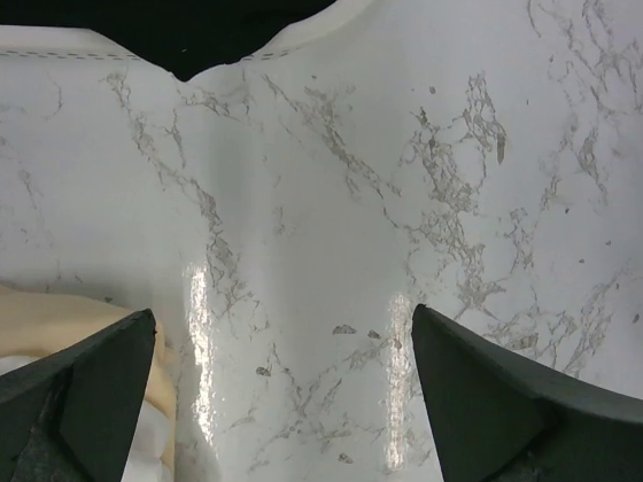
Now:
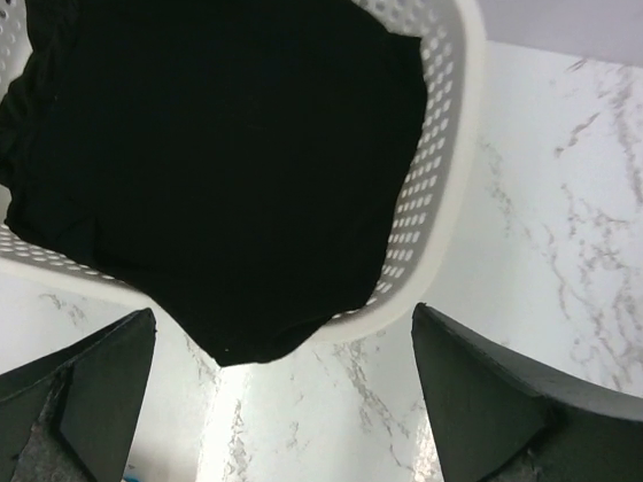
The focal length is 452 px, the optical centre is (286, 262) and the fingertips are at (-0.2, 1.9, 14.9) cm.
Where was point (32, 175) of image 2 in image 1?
out of view
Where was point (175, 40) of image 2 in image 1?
out of view
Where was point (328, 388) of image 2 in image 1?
[307, 162]
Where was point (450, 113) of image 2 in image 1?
out of view
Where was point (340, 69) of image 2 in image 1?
out of view
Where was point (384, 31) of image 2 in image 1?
out of view
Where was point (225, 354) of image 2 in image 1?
[183, 55]
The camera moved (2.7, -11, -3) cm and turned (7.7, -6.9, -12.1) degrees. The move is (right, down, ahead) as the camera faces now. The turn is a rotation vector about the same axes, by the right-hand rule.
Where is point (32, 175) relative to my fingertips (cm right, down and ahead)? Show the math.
In image 1: out of view, so can't triangulate
Estimated depth ≈ 31.6 cm
Right of the camera ≈ -18.0 cm
Down from the camera ≈ -6.2 cm
From the fingertips = (right, down, depth) − fingertips = (-18.0, -6.2, 31.6) − (-0.2, 1.9, 14.9) = (-17.8, -8.1, 16.7) cm
Between the fingers? no
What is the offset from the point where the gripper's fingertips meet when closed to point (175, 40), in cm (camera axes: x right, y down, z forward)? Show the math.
In image 1: out of view, so can't triangulate
Estimated depth ≈ 31.2 cm
Right of the camera ≈ -7.8 cm
Down from the camera ≈ -15.5 cm
From the fingertips = (right, down, depth) − fingertips = (-7.8, -15.5, 31.2) − (-0.2, 1.9, 14.9) = (-7.6, -17.4, 16.3) cm
Between the fingers? no
